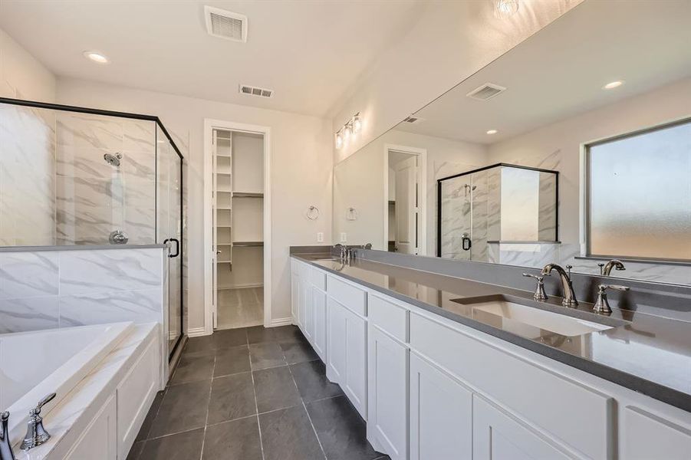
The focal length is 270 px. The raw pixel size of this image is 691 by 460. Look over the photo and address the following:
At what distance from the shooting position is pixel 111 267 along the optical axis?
183 centimetres

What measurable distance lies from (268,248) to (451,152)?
231cm

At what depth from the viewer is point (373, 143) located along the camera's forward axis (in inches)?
100

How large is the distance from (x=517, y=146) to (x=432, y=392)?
118 centimetres

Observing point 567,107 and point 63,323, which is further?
point 63,323

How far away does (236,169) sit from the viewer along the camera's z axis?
473 centimetres

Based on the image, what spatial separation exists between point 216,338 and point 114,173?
6.17 feet

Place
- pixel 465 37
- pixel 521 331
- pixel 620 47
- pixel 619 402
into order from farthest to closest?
1. pixel 465 37
2. pixel 620 47
3. pixel 521 331
4. pixel 619 402

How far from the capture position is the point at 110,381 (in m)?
1.18

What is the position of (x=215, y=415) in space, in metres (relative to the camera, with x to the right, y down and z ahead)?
(-0.80, 1.15, 1.69)

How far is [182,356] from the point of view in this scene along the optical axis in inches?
98.1

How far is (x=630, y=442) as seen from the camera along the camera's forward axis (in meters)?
0.52

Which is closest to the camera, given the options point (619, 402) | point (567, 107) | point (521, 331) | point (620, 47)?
point (619, 402)

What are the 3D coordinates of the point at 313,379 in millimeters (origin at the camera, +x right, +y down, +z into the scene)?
(-248, 1147, 2109)

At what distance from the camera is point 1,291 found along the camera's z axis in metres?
1.64

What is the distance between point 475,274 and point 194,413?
1907 millimetres

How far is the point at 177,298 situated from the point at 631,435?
10.2 feet

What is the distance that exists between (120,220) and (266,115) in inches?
73.6

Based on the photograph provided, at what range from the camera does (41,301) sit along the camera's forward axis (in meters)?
1.70

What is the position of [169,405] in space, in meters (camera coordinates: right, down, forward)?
(-1.16, 1.15, 1.80)

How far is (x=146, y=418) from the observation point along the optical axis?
5.46 feet

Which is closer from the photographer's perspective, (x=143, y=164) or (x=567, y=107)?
(x=567, y=107)

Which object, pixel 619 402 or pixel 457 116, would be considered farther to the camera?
pixel 457 116
